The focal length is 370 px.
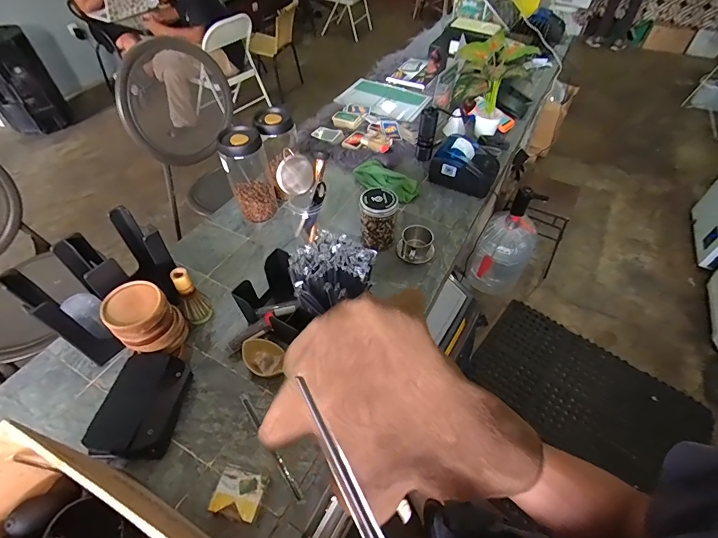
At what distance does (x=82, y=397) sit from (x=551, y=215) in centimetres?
211.3

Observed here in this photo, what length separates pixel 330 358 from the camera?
0.369 m

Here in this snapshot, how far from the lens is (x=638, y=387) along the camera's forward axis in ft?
5.888

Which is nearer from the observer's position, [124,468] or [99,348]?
[124,468]

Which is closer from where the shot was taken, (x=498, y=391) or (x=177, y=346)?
(x=177, y=346)

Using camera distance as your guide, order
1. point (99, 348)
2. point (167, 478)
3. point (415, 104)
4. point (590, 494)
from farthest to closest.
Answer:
point (415, 104), point (99, 348), point (167, 478), point (590, 494)

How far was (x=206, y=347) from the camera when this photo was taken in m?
0.778

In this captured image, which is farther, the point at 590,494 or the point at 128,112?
the point at 128,112

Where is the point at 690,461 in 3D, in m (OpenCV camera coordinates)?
(0.316, 0.184, 0.352)

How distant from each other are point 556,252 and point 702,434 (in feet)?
3.803

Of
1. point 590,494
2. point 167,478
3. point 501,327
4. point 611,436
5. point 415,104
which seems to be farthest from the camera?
point 501,327

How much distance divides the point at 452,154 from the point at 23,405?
113.3cm

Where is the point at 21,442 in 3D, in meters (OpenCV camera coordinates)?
(-0.395, 0.203, 0.441)

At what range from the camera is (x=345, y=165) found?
3.884ft

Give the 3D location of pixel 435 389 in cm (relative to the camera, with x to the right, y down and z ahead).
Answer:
(6.9, 10.9, 33.8)

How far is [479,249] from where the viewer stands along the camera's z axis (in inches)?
76.31

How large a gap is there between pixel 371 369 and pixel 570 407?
1773 mm

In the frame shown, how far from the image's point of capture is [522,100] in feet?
5.106

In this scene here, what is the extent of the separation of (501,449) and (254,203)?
2.743 feet

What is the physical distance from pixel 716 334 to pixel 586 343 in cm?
76.2

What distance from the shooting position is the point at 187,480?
0.614 m

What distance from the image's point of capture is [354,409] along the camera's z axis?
0.378 m

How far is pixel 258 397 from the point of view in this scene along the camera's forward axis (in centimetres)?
70.8
